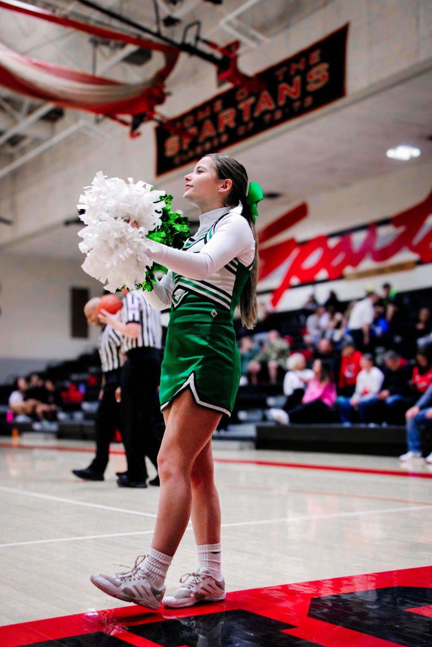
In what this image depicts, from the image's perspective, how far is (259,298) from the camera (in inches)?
690

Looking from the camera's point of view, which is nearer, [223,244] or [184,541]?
[223,244]

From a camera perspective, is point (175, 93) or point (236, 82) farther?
point (175, 93)

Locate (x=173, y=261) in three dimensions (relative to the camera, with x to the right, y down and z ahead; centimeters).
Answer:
(-12, -18, 203)

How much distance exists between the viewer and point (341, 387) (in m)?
10.4

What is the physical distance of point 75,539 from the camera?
3.29 metres

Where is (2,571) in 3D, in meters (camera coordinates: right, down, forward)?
(-0.81, 0.94, 2.64)

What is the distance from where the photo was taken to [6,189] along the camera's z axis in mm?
20898

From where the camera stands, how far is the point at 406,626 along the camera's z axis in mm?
1942

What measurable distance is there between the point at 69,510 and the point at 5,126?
15.0 m

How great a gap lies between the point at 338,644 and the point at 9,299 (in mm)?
21627

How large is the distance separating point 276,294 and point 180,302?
47.4ft

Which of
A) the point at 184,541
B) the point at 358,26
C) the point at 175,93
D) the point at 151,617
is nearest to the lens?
the point at 151,617

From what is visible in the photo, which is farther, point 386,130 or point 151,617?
point 386,130

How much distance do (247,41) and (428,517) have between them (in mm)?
9727

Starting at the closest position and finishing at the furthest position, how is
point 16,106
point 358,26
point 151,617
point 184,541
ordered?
point 151,617
point 184,541
point 358,26
point 16,106

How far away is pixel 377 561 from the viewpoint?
2813 millimetres

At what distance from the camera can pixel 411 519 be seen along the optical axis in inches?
152

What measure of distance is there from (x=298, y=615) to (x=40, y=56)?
14.1 m

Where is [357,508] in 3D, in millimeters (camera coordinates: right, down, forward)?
(874, 1148, 4291)

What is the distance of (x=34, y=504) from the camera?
14.9ft

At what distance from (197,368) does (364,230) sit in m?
12.8

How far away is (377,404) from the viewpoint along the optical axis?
30.2 feet
